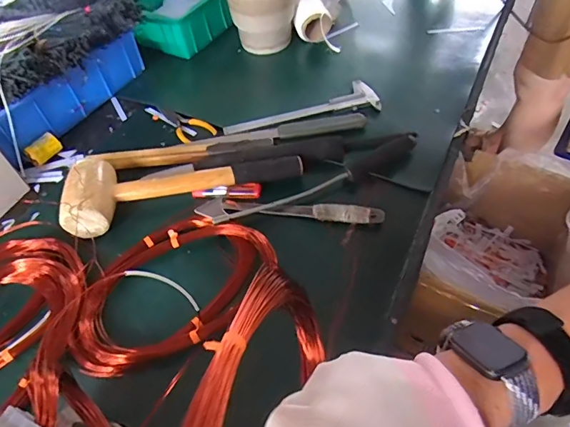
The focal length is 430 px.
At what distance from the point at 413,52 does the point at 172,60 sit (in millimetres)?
438

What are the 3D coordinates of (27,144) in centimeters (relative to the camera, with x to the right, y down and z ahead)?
(-36.6, -9.8, 60.9)

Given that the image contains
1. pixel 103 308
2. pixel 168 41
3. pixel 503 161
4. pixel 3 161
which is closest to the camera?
pixel 103 308

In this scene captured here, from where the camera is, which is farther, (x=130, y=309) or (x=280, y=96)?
(x=280, y=96)

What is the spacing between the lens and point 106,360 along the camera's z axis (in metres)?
0.410

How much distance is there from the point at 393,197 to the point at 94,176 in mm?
369

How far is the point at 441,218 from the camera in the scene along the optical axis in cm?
113.5

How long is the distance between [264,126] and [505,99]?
2.140 meters

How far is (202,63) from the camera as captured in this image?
796 mm

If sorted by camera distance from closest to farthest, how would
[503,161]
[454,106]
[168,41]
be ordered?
1. [454,106]
2. [168,41]
3. [503,161]

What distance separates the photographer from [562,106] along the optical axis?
1224mm

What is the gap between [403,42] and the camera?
2.575 ft

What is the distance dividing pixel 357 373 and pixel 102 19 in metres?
0.613

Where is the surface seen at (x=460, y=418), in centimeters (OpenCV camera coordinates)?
(10.3, 12.0, 25.2)

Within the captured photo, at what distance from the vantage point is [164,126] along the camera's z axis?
653mm

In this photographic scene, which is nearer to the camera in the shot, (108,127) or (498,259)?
(108,127)

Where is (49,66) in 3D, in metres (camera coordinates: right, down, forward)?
(-0.315, -0.197, 0.574)

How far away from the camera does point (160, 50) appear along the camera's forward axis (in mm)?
782

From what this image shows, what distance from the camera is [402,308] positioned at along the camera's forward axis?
445mm

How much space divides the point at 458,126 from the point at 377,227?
219 mm

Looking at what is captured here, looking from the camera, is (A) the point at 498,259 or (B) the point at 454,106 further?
(A) the point at 498,259

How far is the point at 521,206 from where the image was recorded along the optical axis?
106.8cm

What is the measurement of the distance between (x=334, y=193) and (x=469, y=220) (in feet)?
2.534
